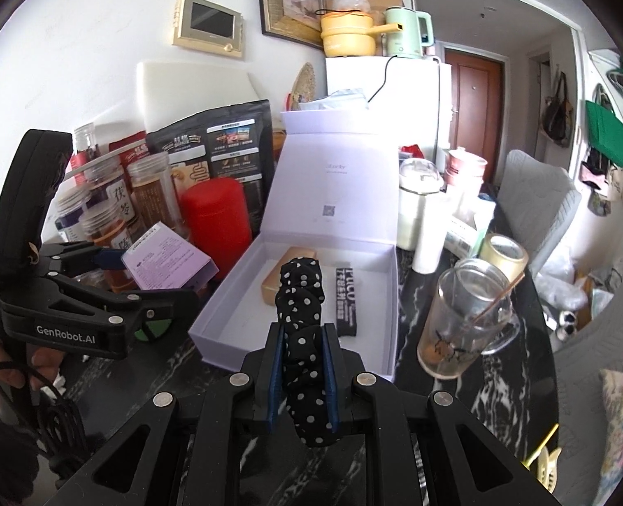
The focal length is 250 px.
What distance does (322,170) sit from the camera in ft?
1.420

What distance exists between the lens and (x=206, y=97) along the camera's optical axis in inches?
18.72

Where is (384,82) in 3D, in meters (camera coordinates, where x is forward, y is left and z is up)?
(0.784, -0.286, 0.653)

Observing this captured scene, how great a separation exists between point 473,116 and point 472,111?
0.074 metres

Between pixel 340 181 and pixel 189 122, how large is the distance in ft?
0.958

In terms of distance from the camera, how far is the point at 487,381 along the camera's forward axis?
0.228m

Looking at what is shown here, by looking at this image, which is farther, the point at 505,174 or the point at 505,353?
the point at 505,174

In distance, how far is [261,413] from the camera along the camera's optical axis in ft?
0.200

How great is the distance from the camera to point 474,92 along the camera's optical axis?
2461 millimetres

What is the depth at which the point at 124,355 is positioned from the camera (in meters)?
0.084

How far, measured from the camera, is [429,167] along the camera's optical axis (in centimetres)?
38.7

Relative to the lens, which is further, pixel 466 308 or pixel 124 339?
pixel 466 308

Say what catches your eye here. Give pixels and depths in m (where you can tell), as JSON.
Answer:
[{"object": "black bag", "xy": [226, 147], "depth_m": 0.403}, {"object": "white box", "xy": [217, 332], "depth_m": 0.305}, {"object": "black polka-dot scrunchie", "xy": [302, 295], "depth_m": 0.122}, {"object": "tape roll", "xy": [505, 250]}, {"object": "carton", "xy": [168, 262], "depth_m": 0.158}, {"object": "red canister", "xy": [215, 217], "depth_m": 0.339}]

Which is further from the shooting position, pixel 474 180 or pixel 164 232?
pixel 474 180

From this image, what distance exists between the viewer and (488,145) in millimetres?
2779

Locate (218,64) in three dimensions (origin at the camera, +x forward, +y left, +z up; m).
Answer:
(0.486, 0.231, 0.488)

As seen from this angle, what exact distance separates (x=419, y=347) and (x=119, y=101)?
628 millimetres

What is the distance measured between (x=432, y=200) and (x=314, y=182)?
0.656 feet
